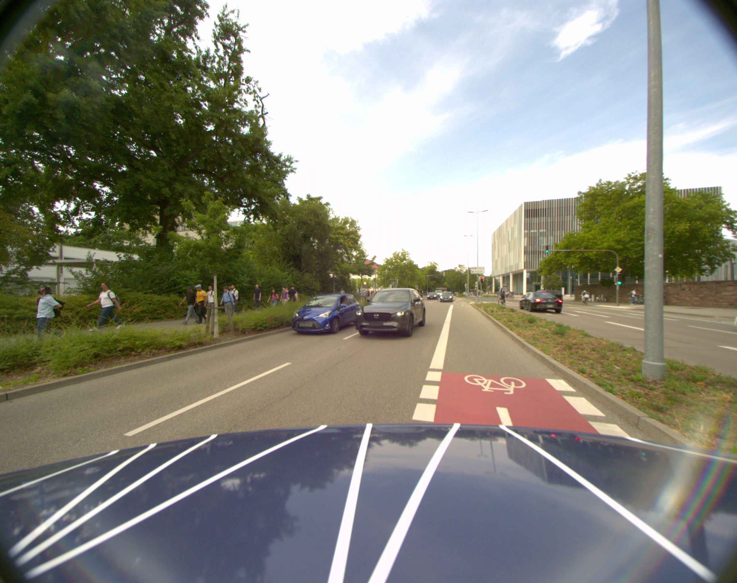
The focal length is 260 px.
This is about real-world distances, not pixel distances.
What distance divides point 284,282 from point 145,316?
32.5ft

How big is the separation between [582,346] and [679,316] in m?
18.1

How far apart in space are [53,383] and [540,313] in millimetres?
21767

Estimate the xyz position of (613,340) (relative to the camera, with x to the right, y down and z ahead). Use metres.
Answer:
(7.99, 1.52, 8.48)

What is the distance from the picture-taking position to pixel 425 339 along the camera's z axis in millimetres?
8755

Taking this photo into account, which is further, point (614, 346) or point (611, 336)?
point (611, 336)

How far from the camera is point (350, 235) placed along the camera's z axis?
30987mm

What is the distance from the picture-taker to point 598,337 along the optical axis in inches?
351

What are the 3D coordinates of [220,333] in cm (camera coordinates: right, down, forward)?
(-518, 135, 899)

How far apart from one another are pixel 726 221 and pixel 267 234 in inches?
1836

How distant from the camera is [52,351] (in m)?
5.33

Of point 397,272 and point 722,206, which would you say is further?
point 397,272

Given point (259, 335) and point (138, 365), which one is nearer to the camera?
point (138, 365)

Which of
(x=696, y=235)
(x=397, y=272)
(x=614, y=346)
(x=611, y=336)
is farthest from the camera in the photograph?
(x=397, y=272)

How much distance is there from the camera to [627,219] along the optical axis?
28928 millimetres

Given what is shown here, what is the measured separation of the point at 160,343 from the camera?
663cm

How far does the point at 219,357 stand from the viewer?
7.01 m

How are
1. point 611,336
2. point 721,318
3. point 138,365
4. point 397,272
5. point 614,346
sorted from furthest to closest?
point 397,272, point 721,318, point 611,336, point 614,346, point 138,365

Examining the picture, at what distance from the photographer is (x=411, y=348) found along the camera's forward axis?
7544mm

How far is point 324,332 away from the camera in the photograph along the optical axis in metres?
9.18

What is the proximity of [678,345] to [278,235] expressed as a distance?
25760 mm

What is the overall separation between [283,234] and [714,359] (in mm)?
24842

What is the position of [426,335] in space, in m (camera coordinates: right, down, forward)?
(2.10, 1.51, 9.54)
